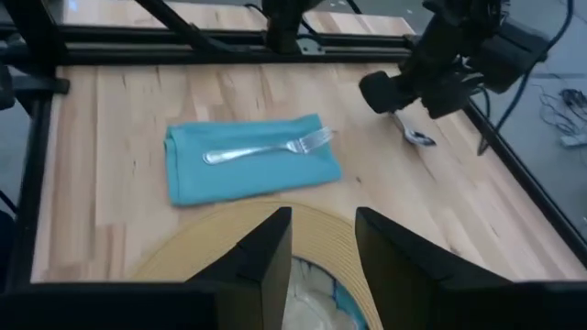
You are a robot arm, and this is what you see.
With respect to the fingers, the fork located at (267, 148) is located on the left.
The z-distance from the camera to the fork located at (267, 148) is 43.7 cm.
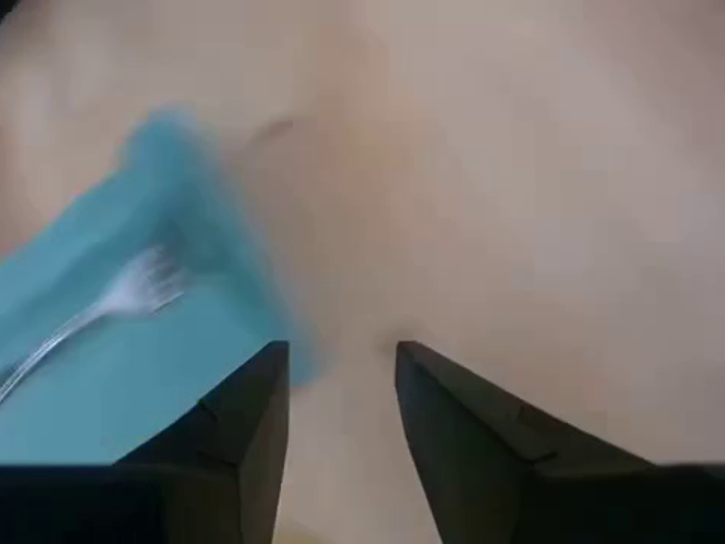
With respect to the fingers, the napkin located at (67, 348) is located on the left.
The z-distance from the camera to the napkin located at (67, 348) is 21.6 cm.
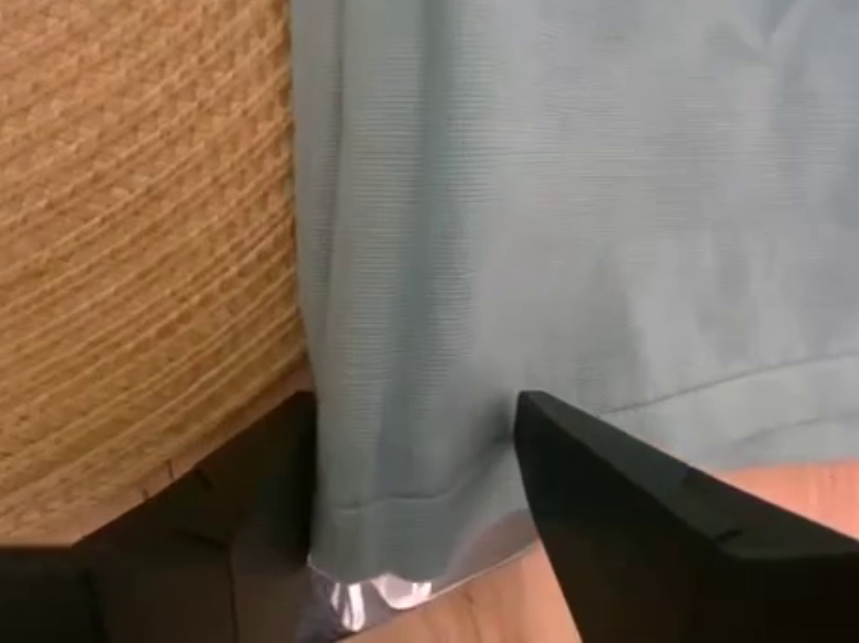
With respect to the fingers, the cloth located at (563, 192) is located on the right.
The z-distance from the camera to the cloth located at (563, 192) is 11.4 cm.
